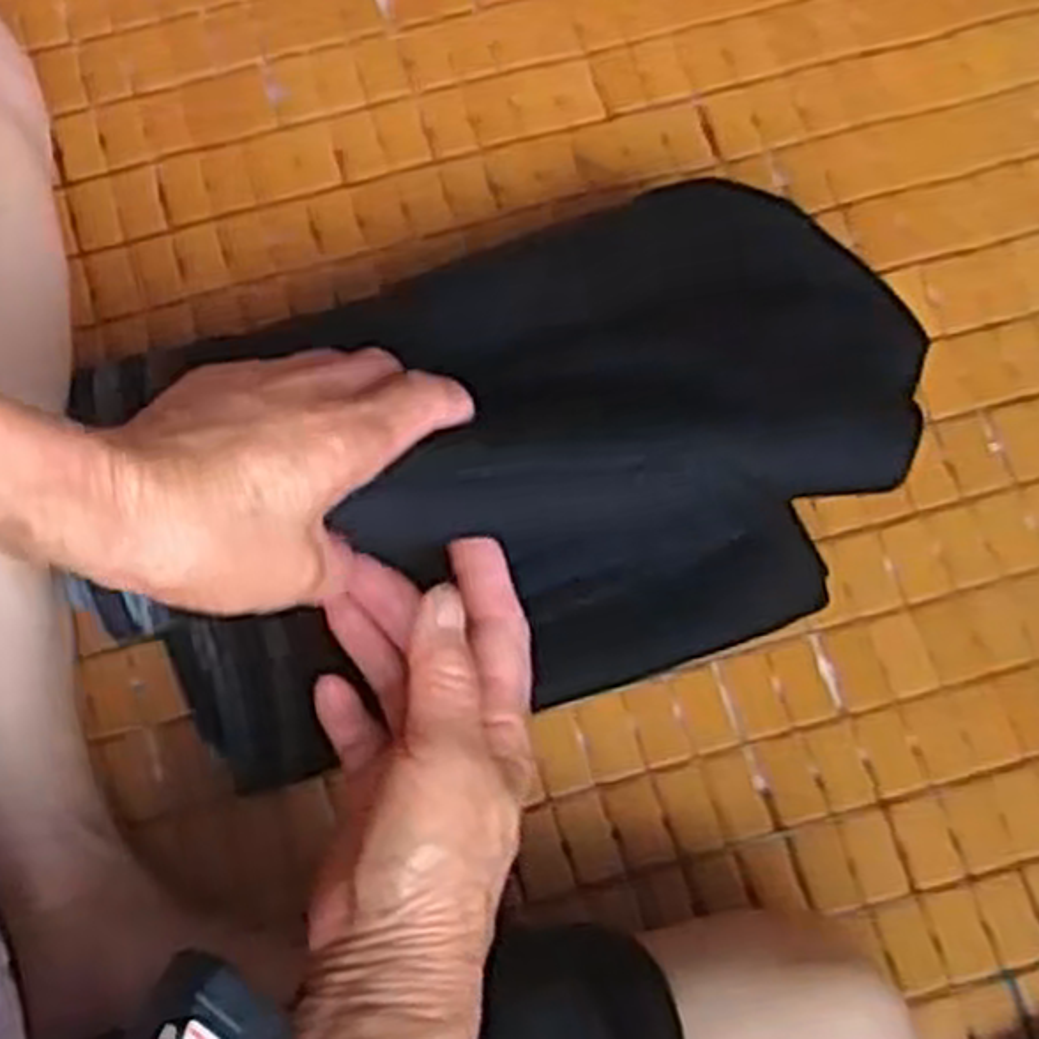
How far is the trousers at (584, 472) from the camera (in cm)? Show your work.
Endpoints: (156, 634), (916, 395)
True size ≈ 28.8 cm
Size in the image = √((916 − 156)² + (634 − 395)²) = 797 px
Focal length ≈ 1390 px
Distance from the camera = focal length × true size / size in the image = 1390 × 28.8 / 797 = 50.2 cm
